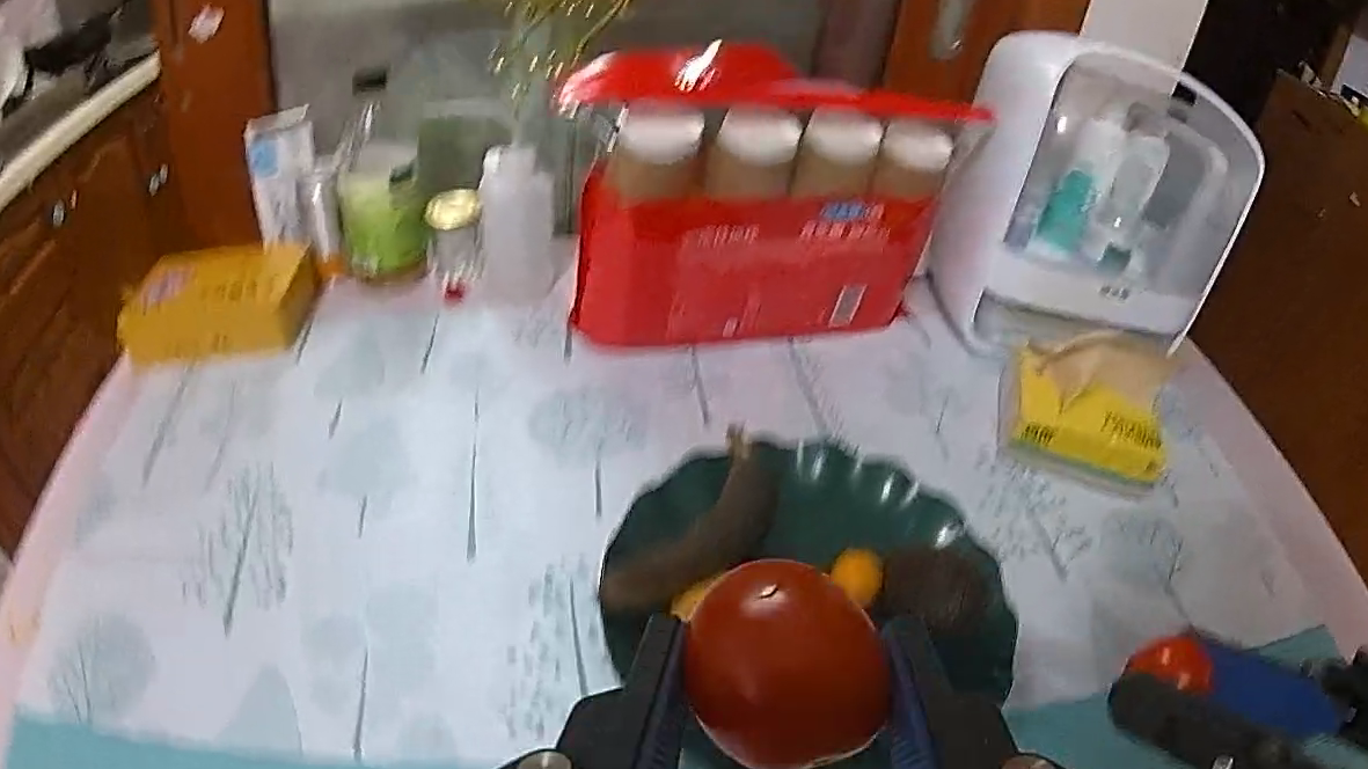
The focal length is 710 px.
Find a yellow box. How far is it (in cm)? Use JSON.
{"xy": [217, 299], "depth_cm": 44.1}
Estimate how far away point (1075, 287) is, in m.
0.55
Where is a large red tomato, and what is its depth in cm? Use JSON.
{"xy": [784, 666], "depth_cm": 10.0}
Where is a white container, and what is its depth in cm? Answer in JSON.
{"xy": [1113, 195], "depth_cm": 57.7}
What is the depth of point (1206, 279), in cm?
56.4
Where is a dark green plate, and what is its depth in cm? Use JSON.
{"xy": [868, 489], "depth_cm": 46.2}
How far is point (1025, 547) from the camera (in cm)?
47.4
